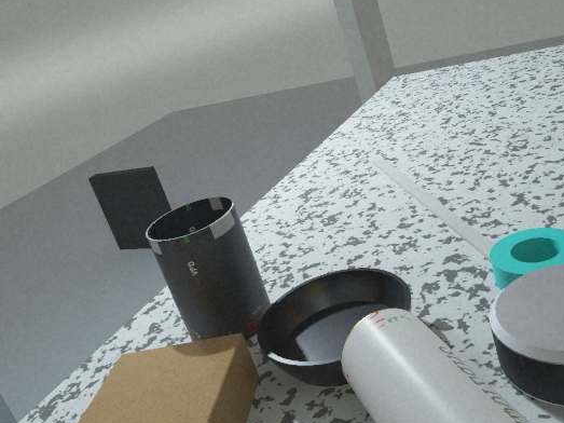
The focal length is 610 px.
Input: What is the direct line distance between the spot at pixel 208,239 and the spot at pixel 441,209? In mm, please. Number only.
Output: 222
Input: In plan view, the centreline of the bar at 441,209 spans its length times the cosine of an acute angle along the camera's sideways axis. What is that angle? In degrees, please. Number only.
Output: 80
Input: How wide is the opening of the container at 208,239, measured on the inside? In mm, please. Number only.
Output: 65
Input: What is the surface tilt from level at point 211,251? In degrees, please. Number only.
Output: 90
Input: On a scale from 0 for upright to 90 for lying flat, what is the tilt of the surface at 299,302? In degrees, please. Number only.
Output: 23
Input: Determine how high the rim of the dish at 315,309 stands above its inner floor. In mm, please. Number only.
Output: 20
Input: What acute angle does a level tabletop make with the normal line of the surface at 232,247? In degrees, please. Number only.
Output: 0
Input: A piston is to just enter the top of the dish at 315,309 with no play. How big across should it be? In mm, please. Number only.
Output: 97
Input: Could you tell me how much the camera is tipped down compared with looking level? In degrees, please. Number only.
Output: 21
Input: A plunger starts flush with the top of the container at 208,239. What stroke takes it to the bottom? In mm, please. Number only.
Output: 89
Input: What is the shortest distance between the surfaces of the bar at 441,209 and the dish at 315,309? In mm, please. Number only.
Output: 78
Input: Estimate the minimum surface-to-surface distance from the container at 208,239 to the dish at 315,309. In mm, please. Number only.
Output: 23
